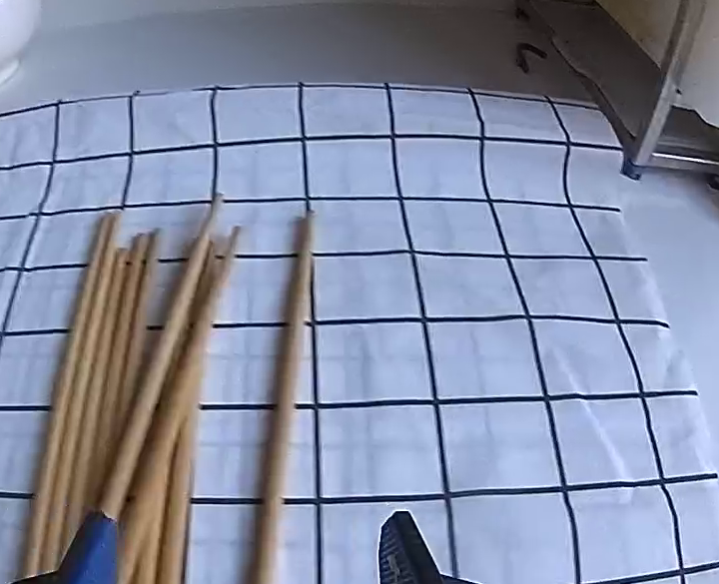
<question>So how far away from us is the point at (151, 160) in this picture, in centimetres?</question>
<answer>31.6 centimetres</answer>
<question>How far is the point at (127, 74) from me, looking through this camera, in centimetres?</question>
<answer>39.2 centimetres</answer>
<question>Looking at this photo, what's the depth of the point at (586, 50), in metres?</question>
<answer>0.404 metres</answer>
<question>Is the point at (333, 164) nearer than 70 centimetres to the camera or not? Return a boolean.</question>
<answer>True</answer>
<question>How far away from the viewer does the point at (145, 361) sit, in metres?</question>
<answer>0.235 metres</answer>
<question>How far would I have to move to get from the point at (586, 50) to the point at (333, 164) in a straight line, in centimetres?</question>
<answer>23.0 centimetres</answer>
